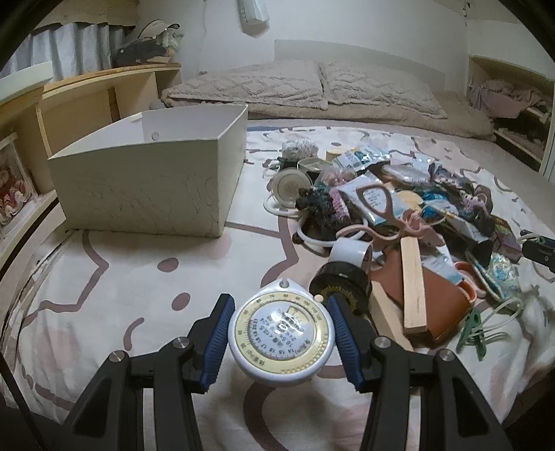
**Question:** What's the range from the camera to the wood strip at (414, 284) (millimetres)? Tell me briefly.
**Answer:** About 156 mm.

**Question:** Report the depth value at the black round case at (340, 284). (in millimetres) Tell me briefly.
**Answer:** 153 mm.

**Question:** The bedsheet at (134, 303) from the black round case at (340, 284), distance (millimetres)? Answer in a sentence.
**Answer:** It's about 179 mm.

